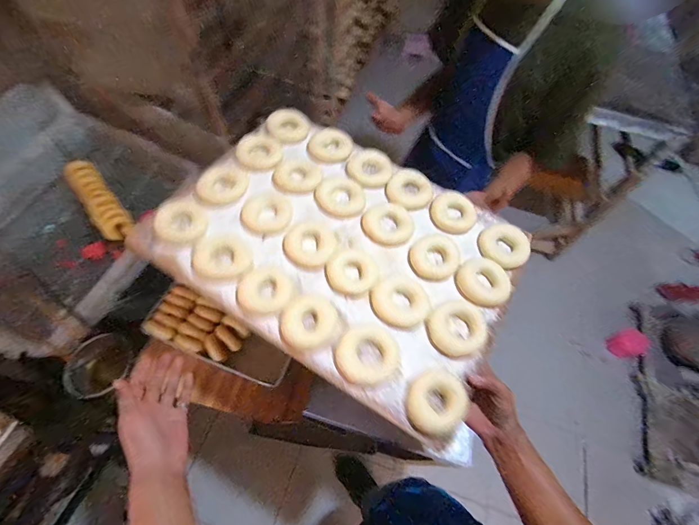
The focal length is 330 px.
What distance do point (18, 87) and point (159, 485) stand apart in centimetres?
124.8

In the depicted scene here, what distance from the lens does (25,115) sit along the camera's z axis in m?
1.019

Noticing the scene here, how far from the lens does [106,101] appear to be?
1.136 m

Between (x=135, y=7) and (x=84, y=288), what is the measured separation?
33.70 inches

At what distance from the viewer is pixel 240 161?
2.068 ft

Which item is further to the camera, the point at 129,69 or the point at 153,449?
the point at 129,69

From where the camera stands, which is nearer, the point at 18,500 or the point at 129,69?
the point at 18,500

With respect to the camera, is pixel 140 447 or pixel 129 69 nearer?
pixel 140 447

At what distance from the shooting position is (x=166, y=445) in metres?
0.458

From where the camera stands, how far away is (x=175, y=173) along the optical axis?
1091 millimetres

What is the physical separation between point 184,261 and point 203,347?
340 millimetres

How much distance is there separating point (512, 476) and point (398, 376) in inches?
8.53

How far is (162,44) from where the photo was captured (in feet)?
3.500

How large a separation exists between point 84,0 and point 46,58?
0.694ft

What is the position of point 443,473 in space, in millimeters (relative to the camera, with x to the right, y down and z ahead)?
(227, 510, 799)

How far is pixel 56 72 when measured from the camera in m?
1.038

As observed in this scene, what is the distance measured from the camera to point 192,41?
106.1 cm

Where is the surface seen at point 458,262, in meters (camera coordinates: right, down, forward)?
(0.185, 0.000, 0.558)

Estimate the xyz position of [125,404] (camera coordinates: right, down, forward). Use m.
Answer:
(-0.300, 0.191, 0.443)

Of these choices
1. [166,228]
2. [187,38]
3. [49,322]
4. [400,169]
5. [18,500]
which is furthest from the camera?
[187,38]

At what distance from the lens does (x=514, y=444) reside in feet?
1.584

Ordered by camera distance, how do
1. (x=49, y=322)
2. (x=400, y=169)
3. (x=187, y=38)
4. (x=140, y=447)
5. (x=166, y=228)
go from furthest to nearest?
(x=187, y=38), (x=49, y=322), (x=400, y=169), (x=166, y=228), (x=140, y=447)

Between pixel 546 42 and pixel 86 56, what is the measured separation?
1293mm
